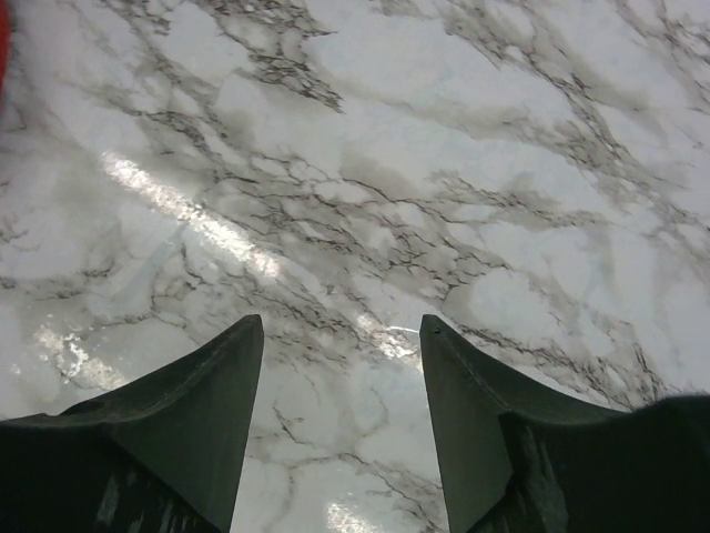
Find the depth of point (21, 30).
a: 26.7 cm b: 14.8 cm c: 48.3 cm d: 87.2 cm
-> a: 26.7 cm
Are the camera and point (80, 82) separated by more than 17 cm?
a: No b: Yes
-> b: Yes
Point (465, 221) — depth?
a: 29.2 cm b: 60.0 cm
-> a: 29.2 cm
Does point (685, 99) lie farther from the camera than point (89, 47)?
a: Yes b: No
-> a: Yes
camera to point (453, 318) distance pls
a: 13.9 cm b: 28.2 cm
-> b: 28.2 cm
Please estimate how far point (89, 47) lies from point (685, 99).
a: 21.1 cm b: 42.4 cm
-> b: 42.4 cm
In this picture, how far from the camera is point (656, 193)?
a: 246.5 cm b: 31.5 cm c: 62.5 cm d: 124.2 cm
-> b: 31.5 cm
